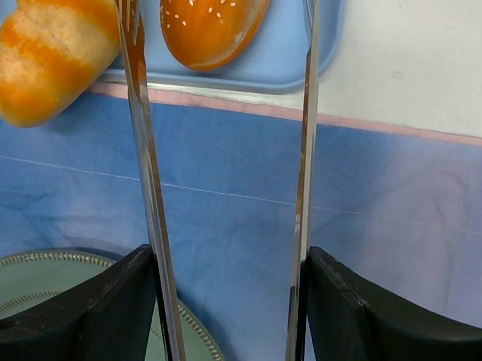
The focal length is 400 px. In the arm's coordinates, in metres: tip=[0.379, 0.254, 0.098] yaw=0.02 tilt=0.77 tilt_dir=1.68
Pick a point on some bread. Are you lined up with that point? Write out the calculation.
Bread: at (217, 10)
Spot straight below the gripper: (243, 220)
Offset right in the picture: about -0.009 m
Offset up in the picture: about 0.107 m
Picture right, in the arm's axes = (cos(yaw), sin(yaw)) = (cos(0.02), sin(0.02)) = (1.000, 0.020)
Picture up, in the arm's axes = (-sin(yaw), cos(yaw)) = (-0.020, 1.000)
Move = offset right * picture right + offset up * picture up = -0.009 * (1.000, 0.020) + 0.107 * (-0.020, 1.000) = (-0.011, 0.107) m
Goal = tip + move = (0.379, 0.254) + (-0.011, 0.107) = (0.368, 0.361) m
Distance to move = sqrt((-0.011)^2 + 0.107^2) = 0.108 m
Lined up (within 0.02 m)? 0.108 >= 0.02, so no
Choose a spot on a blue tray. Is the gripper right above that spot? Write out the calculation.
Blue tray: at (288, 52)
Spot straight below the gripper: (243, 220)
Offset right in the picture: about 0.027 m
Offset up in the picture: about 0.097 m
Picture right, in the arm's axes = (cos(yaw), sin(yaw)) = (cos(0.02), sin(0.02)) = (1.000, 0.020)
Picture up, in the arm's axes = (-sin(yaw), cos(yaw)) = (-0.020, 1.000)
Move = offset right * picture right + offset up * picture up = 0.027 * (1.000, 0.020) + 0.097 * (-0.020, 1.000) = (0.025, 0.098) m
Goal = tip + move = (0.379, 0.254) + (0.025, 0.098) = (0.404, 0.352) m
Distance to move = sqrt(0.025^2 + 0.098^2) = 0.101 m
Lined up (within 0.02 m)? 0.101 >= 0.02, so no
